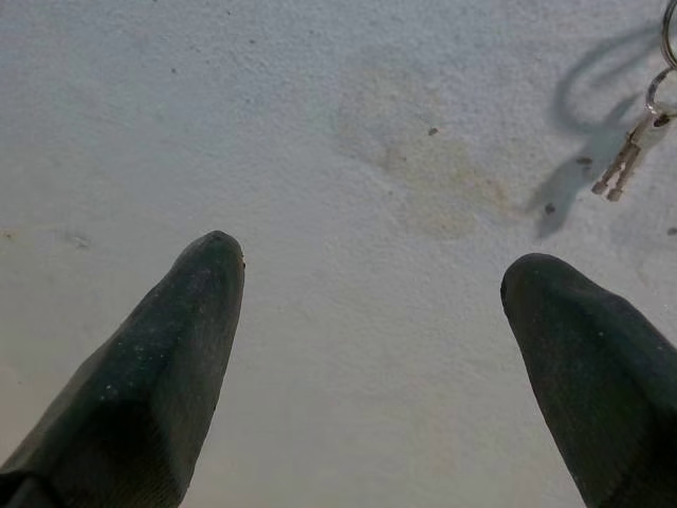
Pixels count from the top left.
**For the spot at (x=533, y=367) and the keys at (x=626, y=161), which is farther from the camera?**
The keys at (x=626, y=161).

**What's the camera depth reading for the spot at (x=615, y=49)?**
162 millimetres.

**How far away from the viewer does the spot at (x=307, y=452) sit?**
358 millimetres.

**What distance is the spot at (x=128, y=326) from the camera at?**
67 millimetres.

**How far is the spot at (x=609, y=241) from me, looking through this camera?**
200 millimetres.

**Range to the spot at (x=419, y=219)?**
222 millimetres.

